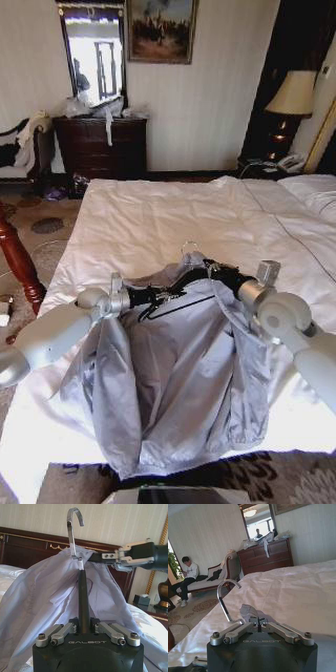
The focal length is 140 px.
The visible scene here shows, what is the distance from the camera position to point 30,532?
72.49 inches

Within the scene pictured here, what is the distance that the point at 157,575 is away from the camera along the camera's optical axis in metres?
1.70

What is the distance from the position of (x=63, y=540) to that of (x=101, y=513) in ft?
1.89

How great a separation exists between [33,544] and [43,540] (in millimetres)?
176

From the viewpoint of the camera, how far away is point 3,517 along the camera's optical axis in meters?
1.95

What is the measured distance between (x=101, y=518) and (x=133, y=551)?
67.45 inches

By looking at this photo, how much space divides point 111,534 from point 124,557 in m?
1.65

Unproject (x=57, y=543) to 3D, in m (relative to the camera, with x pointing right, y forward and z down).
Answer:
(-0.354, 1.806, -0.594)

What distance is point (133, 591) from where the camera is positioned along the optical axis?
175.4 centimetres

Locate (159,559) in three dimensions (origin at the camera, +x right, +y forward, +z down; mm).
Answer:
(138, 260, -53)

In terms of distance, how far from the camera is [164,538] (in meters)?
1.65

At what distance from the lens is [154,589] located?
171.6cm

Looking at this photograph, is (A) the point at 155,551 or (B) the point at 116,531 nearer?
(A) the point at 155,551

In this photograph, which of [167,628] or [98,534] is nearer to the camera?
[167,628]

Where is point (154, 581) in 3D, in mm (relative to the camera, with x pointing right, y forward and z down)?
(853, 1708, -74)

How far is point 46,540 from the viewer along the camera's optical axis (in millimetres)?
1822

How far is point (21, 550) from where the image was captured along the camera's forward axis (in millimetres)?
1904

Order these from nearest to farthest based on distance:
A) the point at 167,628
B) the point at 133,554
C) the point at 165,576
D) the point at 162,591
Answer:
the point at 133,554 → the point at 167,628 → the point at 162,591 → the point at 165,576

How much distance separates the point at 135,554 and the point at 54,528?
6.046ft

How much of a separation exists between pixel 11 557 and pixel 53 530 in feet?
2.37

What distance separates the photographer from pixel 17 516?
1.91m

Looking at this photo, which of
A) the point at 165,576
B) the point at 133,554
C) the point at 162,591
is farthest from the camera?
the point at 165,576
